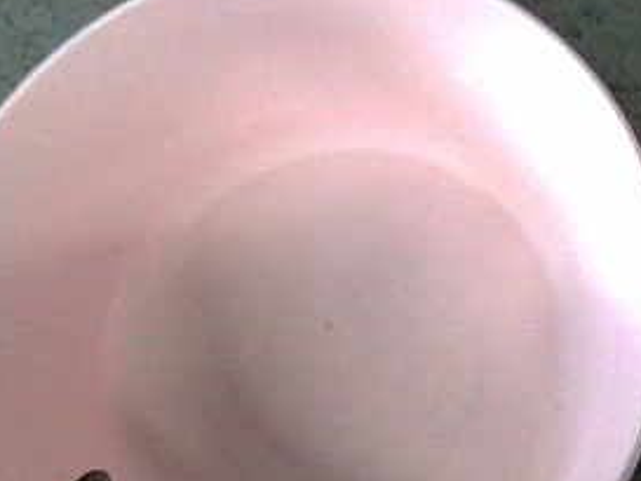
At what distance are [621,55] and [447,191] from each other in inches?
1.82

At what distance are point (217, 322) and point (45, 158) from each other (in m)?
0.045

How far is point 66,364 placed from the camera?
0.182 metres

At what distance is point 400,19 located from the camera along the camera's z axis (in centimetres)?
16.3

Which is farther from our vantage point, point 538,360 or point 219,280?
point 219,280

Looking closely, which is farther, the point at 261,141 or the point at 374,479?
the point at 261,141

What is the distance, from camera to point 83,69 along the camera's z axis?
0.172 meters

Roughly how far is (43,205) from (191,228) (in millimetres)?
32

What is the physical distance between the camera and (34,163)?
17.4 centimetres

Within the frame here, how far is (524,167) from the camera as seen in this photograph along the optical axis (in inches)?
6.62

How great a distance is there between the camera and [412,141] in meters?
0.190

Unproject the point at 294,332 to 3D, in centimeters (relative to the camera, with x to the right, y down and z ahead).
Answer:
(-0.5, 1.8, 18.5)

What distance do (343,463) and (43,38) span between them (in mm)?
125

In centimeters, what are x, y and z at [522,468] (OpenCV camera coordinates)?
(3.6, 4.0, 16.1)

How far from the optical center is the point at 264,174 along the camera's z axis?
0.199 m

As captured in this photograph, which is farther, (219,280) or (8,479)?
(219,280)

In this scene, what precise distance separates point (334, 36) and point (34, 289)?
0.072 metres

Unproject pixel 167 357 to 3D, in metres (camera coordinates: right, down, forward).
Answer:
(-0.030, 0.023, 0.189)

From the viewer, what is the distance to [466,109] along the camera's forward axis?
0.559ft

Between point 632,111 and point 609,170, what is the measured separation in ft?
0.168

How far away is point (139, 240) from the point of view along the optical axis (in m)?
0.192
